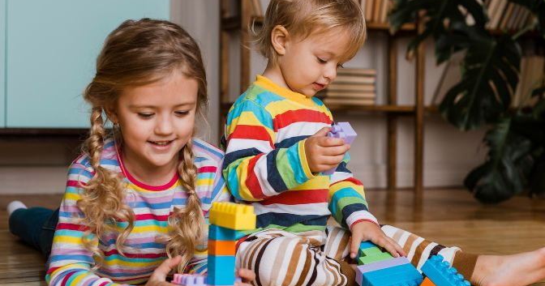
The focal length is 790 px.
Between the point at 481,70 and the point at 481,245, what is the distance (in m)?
1.12

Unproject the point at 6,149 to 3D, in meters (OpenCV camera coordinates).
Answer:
(-1.10, 0.03, 3.28)

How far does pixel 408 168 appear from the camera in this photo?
3.99 metres

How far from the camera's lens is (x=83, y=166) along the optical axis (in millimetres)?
1307

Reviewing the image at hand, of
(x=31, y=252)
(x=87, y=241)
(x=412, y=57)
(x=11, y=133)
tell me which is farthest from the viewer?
(x=412, y=57)

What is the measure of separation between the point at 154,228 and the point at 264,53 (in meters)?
0.43

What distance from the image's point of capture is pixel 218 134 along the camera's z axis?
3635 mm

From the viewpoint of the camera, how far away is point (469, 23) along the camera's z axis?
3.76 m

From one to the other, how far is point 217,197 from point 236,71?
230 centimetres

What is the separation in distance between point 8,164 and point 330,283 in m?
2.25

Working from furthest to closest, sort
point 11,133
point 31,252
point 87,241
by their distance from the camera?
point 11,133, point 31,252, point 87,241

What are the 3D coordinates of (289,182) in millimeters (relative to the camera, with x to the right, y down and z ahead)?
(29, 66, 1325)

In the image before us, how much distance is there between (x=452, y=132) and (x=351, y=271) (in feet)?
9.08

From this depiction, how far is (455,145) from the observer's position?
411 centimetres

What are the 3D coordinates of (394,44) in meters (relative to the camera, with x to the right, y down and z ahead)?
(0.59, -0.48, 3.85)

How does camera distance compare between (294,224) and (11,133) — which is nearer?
(294,224)

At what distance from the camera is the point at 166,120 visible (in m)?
1.26

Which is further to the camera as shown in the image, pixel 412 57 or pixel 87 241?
pixel 412 57

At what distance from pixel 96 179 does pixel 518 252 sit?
44.9 inches

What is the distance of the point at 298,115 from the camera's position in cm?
149

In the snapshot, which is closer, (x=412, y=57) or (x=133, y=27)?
(x=133, y=27)

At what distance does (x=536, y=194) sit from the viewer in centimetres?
299

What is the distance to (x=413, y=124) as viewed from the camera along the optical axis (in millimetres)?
4023
